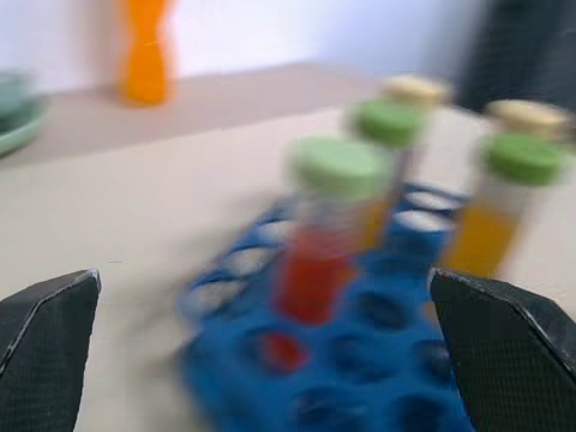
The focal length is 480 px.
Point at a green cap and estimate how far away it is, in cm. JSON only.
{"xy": [339, 168], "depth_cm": 16.4}
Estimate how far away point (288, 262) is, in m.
0.194
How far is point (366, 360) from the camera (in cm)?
19.8
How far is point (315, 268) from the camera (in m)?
0.189
